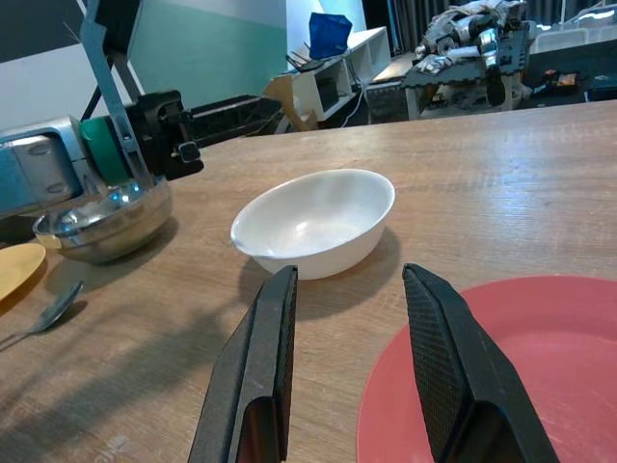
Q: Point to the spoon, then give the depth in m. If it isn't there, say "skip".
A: [48, 308], 0.406 m
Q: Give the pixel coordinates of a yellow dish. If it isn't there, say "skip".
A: [14, 264]
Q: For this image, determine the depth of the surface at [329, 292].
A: Roughly 0.311 m.
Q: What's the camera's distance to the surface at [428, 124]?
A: Roughly 0.590 m.
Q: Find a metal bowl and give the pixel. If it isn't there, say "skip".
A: [101, 227]
